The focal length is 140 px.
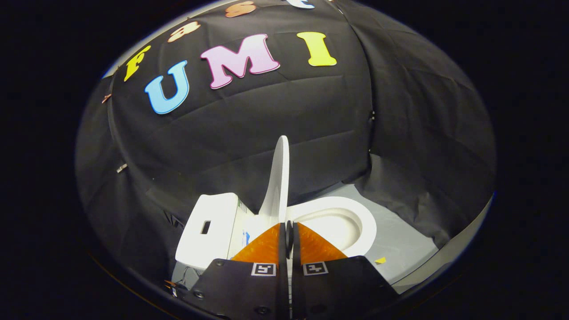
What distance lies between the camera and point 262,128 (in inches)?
29.66

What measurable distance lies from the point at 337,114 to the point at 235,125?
23.26 inches

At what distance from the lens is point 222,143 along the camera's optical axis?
751mm

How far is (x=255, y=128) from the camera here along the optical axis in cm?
74.3

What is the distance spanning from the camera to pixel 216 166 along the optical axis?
81.9cm

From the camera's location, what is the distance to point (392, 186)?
2.958ft

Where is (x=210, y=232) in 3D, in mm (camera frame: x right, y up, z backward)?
(-260, -268, -371)

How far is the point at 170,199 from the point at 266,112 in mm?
1101

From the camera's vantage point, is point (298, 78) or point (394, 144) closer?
point (298, 78)

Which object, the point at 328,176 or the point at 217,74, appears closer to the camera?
the point at 217,74

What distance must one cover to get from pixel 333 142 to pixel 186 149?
934 millimetres

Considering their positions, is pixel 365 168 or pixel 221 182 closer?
pixel 221 182

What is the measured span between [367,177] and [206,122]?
51.02 inches

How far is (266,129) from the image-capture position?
0.758 m

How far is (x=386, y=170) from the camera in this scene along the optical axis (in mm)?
926

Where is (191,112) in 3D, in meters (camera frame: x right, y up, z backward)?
(-0.537, 0.319, -0.606)

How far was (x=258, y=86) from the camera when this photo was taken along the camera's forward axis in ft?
2.028
